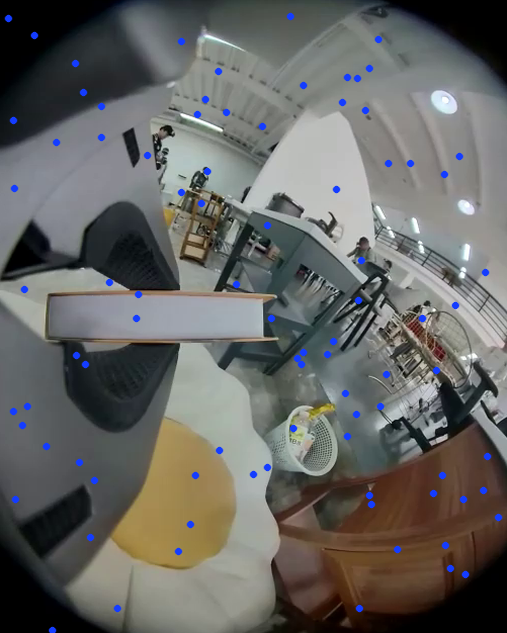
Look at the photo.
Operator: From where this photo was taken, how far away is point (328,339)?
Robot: Roughly 1.21 m.
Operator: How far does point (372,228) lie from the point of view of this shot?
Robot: I'd say 3.72 m.
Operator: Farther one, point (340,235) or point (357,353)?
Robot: Looks like point (340,235).
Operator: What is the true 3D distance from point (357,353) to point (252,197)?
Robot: Best guess: 2.74 m.
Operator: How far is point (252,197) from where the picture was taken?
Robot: I'd say 2.24 m.
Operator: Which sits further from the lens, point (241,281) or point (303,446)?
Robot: Point (241,281) is the farther one.
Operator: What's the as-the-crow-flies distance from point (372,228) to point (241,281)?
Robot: I'd say 4.80 m.
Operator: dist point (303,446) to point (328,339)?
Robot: Close to 0.89 m.
